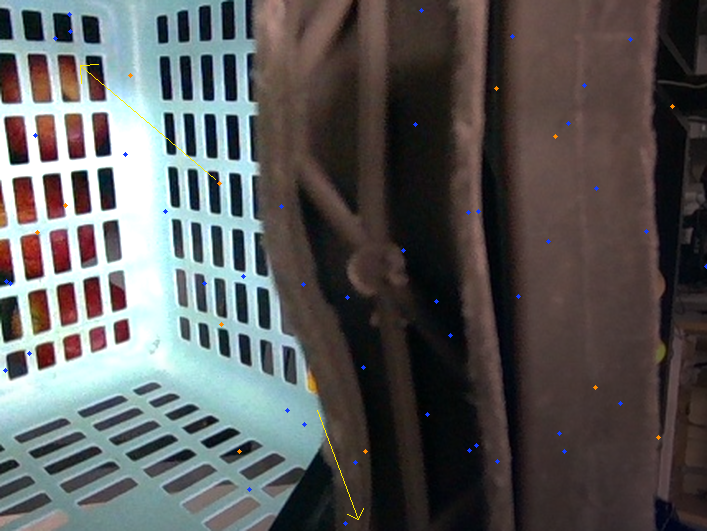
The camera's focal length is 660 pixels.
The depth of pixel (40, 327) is 0.328 m.
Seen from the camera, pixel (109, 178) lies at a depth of 0.334 m.
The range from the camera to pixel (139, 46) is 0.325 m.
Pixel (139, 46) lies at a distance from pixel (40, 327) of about 0.145 m.
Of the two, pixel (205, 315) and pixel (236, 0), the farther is pixel (205, 315).
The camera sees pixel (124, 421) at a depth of 0.320 m.
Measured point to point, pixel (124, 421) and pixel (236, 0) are 0.200 m apart.
